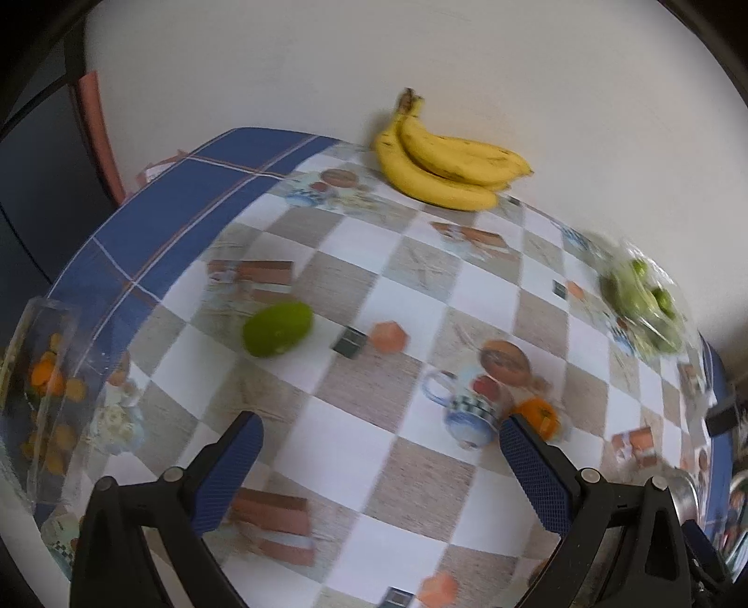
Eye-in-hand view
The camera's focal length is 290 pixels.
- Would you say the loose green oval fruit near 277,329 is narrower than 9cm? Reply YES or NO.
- YES
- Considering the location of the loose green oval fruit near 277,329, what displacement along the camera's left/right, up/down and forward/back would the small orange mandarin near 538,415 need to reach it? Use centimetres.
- 18.7cm to the left / 6.3cm up / 1.2cm forward
